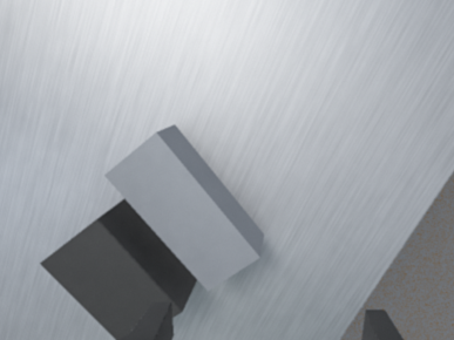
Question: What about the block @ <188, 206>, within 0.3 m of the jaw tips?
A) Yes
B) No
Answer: A)

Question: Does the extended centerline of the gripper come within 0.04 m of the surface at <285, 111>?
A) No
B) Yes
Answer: A)

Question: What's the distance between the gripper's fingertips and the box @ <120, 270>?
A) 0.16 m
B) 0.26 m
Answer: A)

